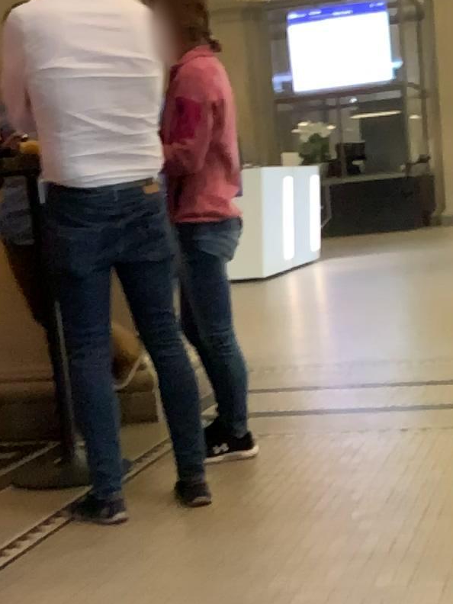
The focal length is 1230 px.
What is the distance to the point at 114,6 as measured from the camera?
3636 mm

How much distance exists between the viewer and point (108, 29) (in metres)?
3.60

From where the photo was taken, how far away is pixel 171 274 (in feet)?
12.9

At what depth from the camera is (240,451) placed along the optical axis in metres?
4.44

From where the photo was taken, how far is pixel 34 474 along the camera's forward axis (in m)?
4.38

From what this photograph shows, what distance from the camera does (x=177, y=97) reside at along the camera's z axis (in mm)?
4135

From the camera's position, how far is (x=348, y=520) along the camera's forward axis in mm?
3426
